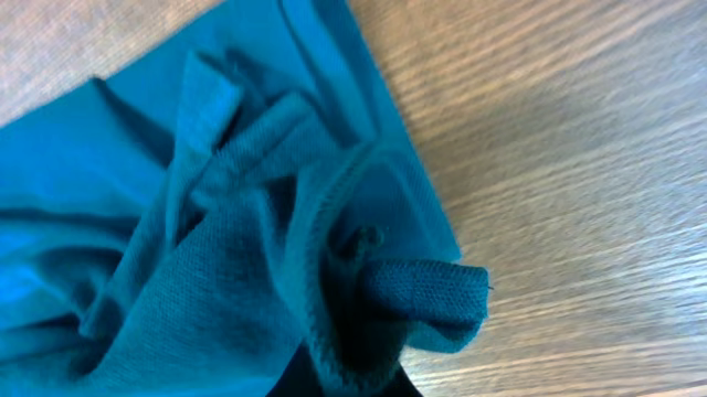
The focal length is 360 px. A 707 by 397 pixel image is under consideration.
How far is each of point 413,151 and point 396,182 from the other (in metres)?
0.014

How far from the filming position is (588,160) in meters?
0.121

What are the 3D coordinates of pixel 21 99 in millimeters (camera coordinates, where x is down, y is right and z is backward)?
(-52, -173, -187)

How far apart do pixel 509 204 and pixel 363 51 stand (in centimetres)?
7.7

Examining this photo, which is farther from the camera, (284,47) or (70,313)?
(70,313)

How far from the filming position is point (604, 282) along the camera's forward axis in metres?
0.126

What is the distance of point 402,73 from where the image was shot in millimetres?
132

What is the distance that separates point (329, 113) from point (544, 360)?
0.414ft

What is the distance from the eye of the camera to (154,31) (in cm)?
15.7

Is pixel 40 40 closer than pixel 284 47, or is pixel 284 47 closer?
pixel 284 47

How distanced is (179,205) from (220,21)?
76 mm

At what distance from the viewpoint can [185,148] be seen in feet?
0.479

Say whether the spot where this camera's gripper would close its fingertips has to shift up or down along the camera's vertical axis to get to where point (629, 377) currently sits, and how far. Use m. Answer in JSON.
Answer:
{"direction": "down", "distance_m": 0.031}

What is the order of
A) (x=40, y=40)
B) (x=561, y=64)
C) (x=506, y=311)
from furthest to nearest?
1. (x=40, y=40)
2. (x=506, y=311)
3. (x=561, y=64)

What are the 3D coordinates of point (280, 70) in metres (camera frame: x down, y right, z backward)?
(-0.049, -0.027, -0.138)

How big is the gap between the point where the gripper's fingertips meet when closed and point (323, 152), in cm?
6.9

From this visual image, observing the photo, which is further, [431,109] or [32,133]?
[32,133]

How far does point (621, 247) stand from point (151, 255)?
0.186 m

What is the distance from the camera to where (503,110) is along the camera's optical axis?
125 mm

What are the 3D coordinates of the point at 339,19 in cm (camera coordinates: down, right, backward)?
(-6.4, -0.4, -12.8)

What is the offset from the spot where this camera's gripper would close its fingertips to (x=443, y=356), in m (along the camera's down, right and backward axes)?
(0.031, 0.039, -0.053)

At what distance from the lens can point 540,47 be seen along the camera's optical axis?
118mm

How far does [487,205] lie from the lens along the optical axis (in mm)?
132

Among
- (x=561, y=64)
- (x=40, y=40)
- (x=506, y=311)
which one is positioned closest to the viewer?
(x=561, y=64)

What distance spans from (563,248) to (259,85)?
0.426 ft

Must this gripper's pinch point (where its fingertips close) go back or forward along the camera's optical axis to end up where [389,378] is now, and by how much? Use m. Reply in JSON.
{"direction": "back", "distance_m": 0.035}

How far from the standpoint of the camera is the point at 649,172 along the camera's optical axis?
11.6 centimetres
